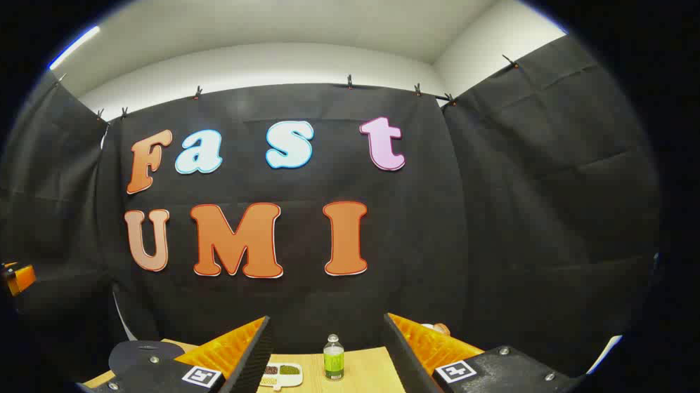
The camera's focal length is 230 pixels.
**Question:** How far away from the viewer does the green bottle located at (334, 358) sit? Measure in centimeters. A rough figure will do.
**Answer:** About 48 cm.

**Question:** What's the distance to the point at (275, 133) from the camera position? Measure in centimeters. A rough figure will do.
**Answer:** About 86 cm.

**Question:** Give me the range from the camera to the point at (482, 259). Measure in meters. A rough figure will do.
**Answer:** About 0.82 m.

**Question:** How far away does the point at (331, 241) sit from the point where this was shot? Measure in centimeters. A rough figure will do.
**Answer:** About 81 cm.

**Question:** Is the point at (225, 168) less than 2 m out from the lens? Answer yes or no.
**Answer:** Yes.

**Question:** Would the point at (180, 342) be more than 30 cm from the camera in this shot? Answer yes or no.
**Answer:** Yes.

